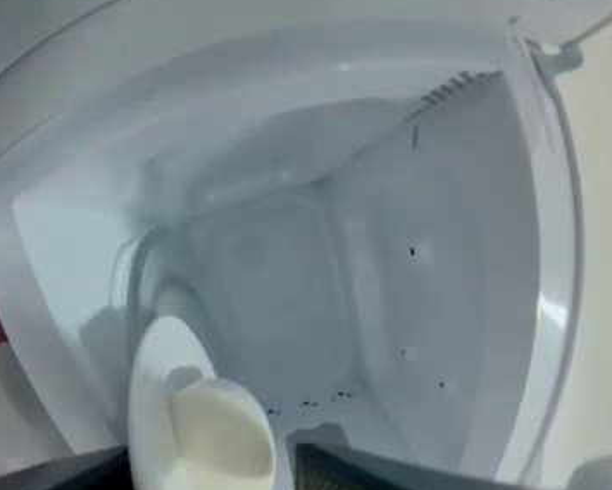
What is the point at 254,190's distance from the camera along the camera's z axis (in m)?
0.310

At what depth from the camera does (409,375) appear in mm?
268

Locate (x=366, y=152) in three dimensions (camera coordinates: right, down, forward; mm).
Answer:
(53, -79, 236)

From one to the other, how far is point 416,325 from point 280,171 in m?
0.203

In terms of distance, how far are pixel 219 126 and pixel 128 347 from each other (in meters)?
0.106

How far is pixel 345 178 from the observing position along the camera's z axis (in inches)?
11.59

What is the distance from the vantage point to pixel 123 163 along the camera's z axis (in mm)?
82

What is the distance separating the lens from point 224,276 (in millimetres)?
335

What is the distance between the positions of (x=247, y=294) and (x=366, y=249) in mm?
161

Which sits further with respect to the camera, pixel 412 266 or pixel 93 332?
pixel 412 266

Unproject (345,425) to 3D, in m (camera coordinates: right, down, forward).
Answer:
(0.065, 0.222, 0.290)

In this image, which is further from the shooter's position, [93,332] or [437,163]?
[437,163]

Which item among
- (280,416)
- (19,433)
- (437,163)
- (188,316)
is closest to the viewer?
(19,433)

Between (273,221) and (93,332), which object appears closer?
(93,332)

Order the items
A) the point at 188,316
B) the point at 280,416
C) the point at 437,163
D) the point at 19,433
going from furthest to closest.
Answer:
the point at 280,416 → the point at 188,316 → the point at 437,163 → the point at 19,433

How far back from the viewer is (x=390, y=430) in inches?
10.66

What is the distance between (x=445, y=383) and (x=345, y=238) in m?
0.197

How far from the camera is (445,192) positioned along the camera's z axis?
164 millimetres

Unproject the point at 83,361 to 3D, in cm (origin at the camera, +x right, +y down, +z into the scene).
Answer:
(-8.4, 4.2, 6.8)

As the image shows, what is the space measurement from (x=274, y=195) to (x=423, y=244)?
19.5 cm

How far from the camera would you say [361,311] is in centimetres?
35.3

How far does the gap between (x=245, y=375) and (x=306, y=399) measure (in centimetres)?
10.0

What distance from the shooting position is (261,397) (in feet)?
1.143
